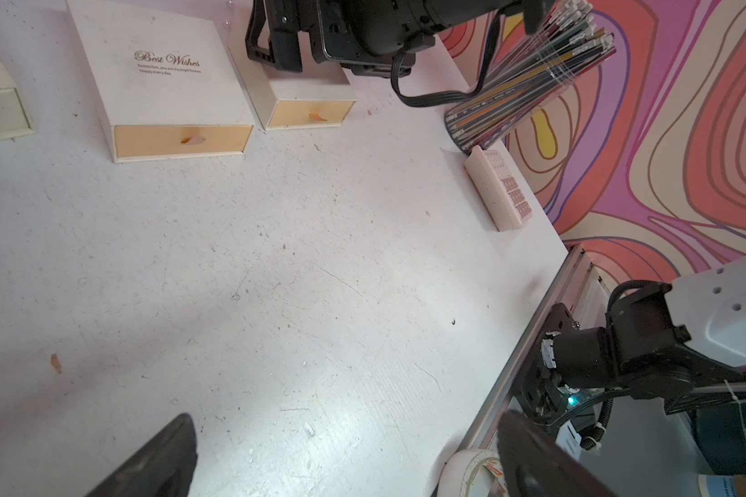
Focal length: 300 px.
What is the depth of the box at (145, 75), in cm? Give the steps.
Actual span ≈ 9.7 cm
Edges: (93, 90), (225, 53)
Apparent span = sqrt((225 - 93)^2 + (90 - 53)^2) = 137 px
Distance from the camera = focal length * actual span / apparent span = 300 * 9.7 / 137 = 21.2 cm
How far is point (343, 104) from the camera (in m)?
0.301
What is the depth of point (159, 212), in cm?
20.4
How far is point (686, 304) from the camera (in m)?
0.270
